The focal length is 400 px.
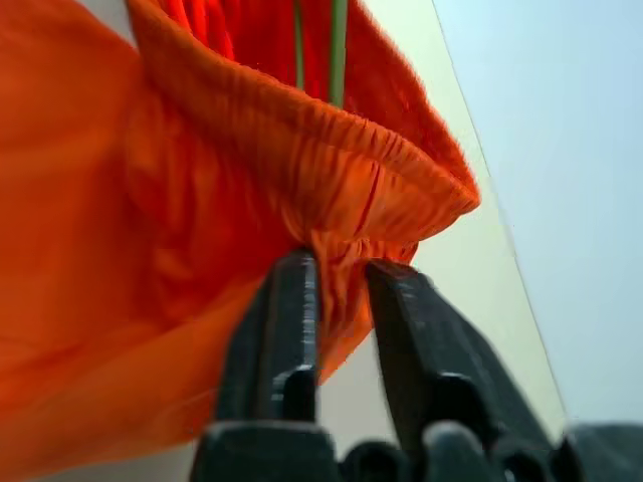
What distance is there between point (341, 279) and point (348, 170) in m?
0.03

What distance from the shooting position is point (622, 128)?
0.48 metres

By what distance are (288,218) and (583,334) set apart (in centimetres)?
57.0

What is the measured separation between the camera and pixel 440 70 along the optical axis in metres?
0.61

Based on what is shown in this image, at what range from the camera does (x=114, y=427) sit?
0.12 meters

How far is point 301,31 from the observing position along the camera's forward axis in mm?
145

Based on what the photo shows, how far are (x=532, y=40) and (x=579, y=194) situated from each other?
222 millimetres

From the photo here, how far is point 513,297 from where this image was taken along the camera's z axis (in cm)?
56.5

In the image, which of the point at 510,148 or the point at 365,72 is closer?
the point at 365,72

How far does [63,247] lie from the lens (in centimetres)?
18.5

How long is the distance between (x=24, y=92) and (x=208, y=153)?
153 millimetres

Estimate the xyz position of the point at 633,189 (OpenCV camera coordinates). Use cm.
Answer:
(38.8, -6.2, 47.8)

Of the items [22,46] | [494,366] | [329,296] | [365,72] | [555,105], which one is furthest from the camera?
[555,105]

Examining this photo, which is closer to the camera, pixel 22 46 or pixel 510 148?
pixel 22 46

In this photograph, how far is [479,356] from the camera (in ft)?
0.21

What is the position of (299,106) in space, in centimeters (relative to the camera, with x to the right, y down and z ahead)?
(-0.3, -2.8, 8.3)

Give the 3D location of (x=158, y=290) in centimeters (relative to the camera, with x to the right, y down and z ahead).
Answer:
(-7.1, 2.3, 17.8)

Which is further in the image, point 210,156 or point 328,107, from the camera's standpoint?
point 210,156

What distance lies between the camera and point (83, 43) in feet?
0.70

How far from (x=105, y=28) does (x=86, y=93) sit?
4.1 centimetres

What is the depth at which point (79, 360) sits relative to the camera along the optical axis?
0.537ft

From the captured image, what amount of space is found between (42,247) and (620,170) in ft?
1.95

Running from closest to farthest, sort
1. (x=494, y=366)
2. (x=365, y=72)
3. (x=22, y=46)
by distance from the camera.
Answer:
(x=494, y=366) < (x=365, y=72) < (x=22, y=46)
